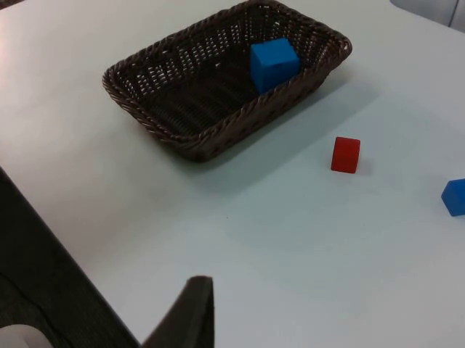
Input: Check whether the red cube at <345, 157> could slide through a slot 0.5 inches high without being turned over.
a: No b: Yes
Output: a
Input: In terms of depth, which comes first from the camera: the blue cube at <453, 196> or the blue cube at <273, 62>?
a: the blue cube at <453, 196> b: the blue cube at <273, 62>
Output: a
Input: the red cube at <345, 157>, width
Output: 1.1 inches.
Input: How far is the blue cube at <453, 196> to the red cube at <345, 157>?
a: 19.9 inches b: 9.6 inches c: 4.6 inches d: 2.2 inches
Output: c
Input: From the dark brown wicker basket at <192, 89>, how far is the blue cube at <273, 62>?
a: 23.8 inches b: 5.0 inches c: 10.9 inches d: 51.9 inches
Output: b
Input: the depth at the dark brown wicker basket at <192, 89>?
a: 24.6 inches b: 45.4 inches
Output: a
